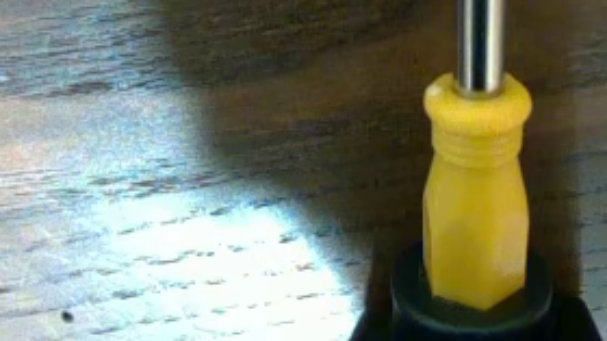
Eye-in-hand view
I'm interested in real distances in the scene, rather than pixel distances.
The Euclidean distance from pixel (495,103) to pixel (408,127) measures 1.2 centimeters.
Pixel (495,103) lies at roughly 7.0 centimeters from the camera.
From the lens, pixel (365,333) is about 8.4 centimeters away.
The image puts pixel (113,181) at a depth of 8.8 centimeters.
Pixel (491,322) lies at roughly 7.6 centimeters from the camera.
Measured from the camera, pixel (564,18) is 7.0 centimeters away.
